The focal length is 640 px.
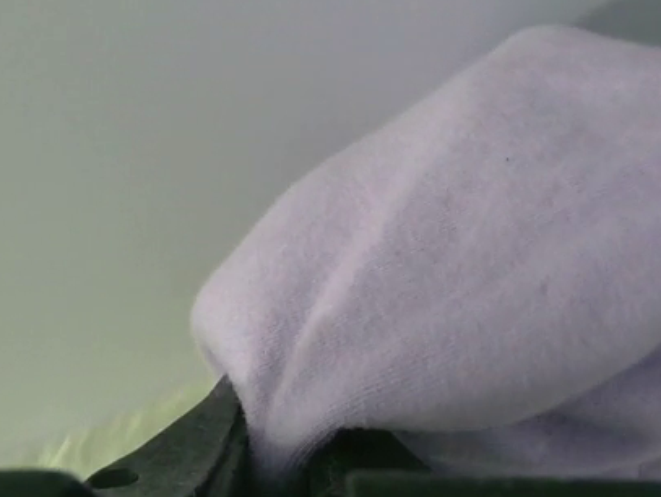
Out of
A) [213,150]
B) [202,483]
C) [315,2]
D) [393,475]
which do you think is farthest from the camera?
[213,150]

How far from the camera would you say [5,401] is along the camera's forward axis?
1.399ft

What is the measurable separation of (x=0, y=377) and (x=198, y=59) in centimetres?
28.7

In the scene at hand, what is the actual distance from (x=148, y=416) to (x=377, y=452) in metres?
0.422

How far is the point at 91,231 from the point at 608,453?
0.208 meters

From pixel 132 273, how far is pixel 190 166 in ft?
0.282

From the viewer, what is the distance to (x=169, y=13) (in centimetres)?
18.0

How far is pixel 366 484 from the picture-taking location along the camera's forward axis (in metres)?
0.033

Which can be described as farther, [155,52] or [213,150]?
[213,150]

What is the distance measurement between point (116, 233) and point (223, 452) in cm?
20.1

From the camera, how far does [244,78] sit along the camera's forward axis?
20.2 cm

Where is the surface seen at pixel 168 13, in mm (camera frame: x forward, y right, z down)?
(180, -46, -66)

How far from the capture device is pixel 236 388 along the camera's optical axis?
0.110 metres

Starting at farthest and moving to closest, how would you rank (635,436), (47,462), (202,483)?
1. (47,462)
2. (635,436)
3. (202,483)

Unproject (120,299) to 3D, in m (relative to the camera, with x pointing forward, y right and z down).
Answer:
(0.318, -0.106, 0.026)

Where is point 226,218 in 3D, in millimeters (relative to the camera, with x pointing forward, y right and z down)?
(267, -44, -12)

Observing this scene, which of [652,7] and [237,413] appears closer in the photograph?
[237,413]

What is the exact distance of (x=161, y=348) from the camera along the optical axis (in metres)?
0.387

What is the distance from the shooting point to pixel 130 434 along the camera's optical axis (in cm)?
47.3

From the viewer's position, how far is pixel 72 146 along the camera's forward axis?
0.718 feet

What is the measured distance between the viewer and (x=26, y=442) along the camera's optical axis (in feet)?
1.721

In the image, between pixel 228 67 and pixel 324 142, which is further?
pixel 324 142

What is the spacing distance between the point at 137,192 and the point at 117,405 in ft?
0.926
